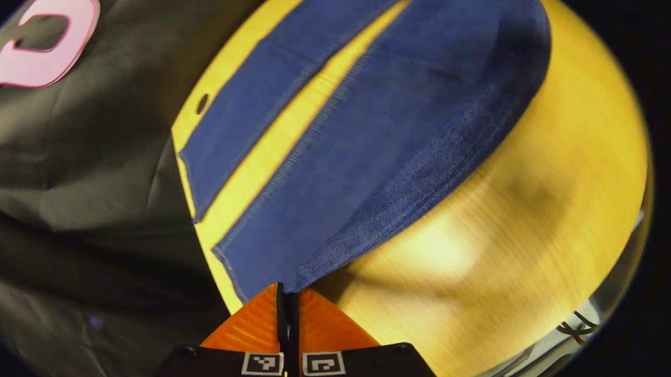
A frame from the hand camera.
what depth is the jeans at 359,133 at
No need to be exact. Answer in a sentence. The jeans at 359,133 has a depth from the camera of 0.19 m.
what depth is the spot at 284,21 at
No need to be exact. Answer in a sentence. The spot at 284,21 has a depth from the camera of 0.30 m.
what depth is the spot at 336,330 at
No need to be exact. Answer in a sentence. The spot at 336,330 has a depth from the camera of 0.08 m.
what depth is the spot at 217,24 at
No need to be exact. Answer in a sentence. The spot at 217,24 has a depth from the camera of 0.35 m.
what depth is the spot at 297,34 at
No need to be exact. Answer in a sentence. The spot at 297,34 has a depth from the camera of 0.27 m.
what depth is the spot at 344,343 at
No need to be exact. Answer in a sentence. The spot at 344,343 has a depth from the camera of 0.07 m.
